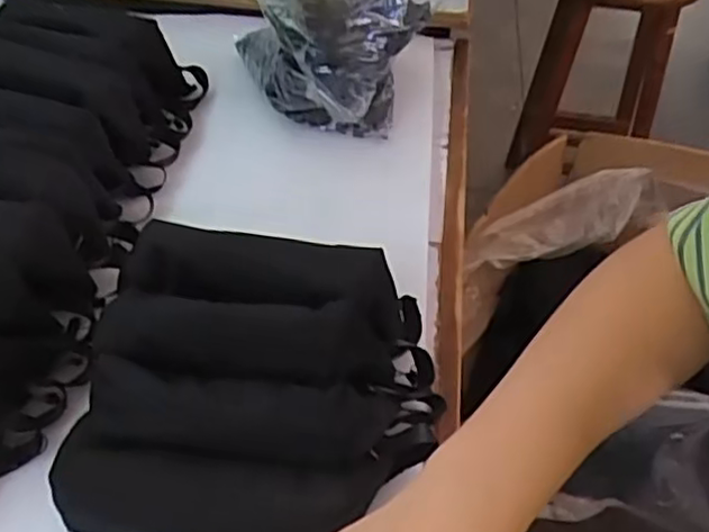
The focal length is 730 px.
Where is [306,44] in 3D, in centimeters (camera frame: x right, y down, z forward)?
(-4.1, -19.0, 63.5)

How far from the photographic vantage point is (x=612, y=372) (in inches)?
13.51

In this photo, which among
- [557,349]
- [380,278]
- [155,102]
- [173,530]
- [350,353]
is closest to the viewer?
[557,349]

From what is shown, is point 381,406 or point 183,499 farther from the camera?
point 381,406

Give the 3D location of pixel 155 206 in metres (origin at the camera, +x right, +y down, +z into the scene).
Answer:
(-0.168, -0.050, 0.620)

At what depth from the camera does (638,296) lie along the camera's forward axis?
14.16 inches

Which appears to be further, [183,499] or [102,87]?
[102,87]

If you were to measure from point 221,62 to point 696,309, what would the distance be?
54.4cm

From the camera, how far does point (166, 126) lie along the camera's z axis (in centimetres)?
67.4

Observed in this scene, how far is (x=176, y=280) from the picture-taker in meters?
0.456

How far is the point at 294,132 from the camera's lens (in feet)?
2.248

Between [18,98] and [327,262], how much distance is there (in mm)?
294

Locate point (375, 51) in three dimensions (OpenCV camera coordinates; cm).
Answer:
(1.9, -19.4, 66.5)

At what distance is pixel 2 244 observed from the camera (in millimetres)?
481

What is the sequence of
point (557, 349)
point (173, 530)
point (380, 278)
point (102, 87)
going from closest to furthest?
point (557, 349) < point (173, 530) < point (380, 278) < point (102, 87)

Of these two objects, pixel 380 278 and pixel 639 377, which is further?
pixel 380 278

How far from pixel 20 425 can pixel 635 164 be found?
0.815m

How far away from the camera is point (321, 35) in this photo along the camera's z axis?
0.634 meters

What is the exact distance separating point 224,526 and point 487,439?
6.25 inches

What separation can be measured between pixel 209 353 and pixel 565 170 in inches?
27.23

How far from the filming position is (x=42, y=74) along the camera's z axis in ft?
1.946

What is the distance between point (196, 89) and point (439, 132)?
0.241m

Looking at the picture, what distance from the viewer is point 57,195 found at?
1.697ft
